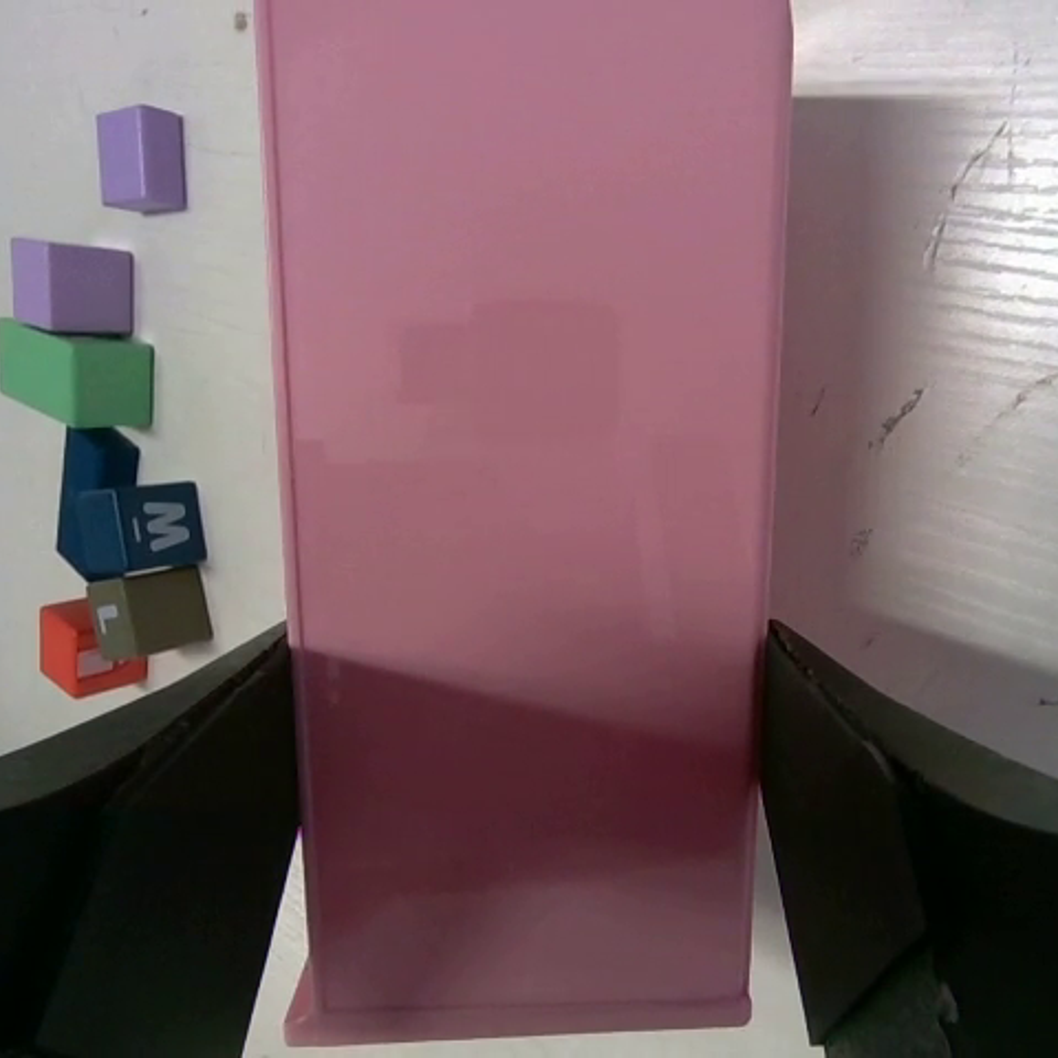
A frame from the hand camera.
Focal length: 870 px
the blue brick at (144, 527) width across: 2.9 centimeters
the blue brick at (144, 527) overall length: 4.0 centimeters
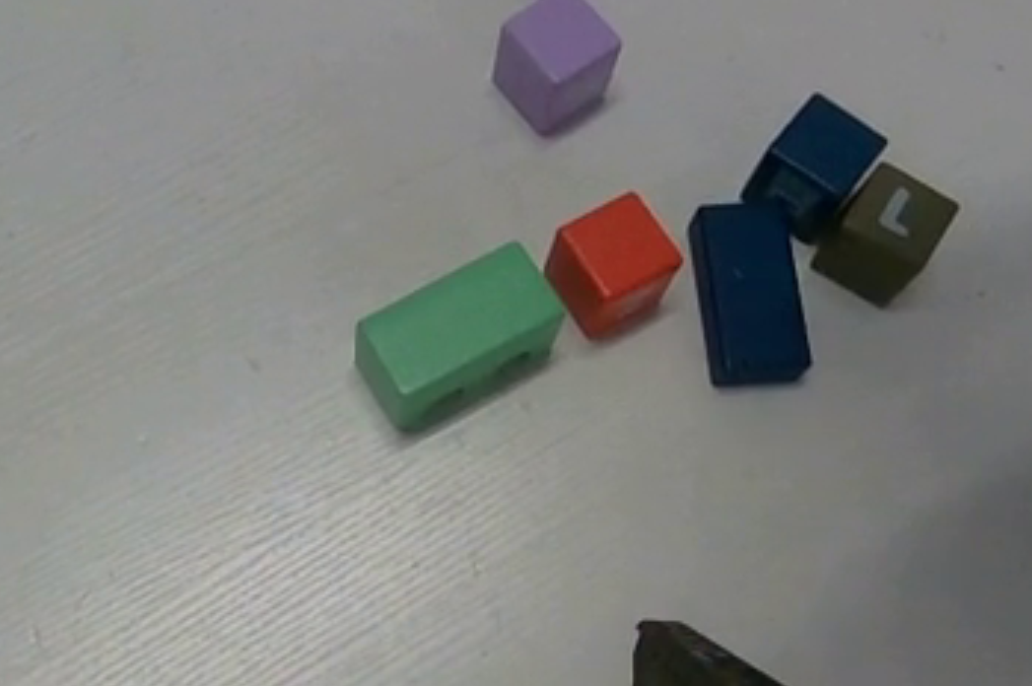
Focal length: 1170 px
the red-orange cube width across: 3.7 centimeters
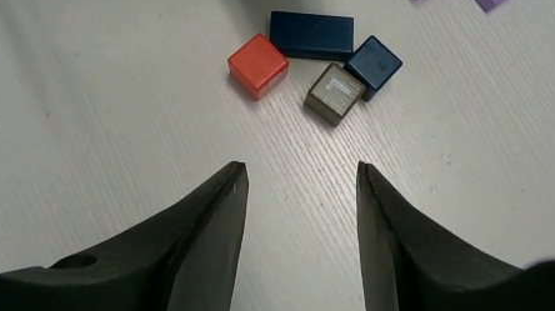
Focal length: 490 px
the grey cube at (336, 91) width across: 2.8 centimeters
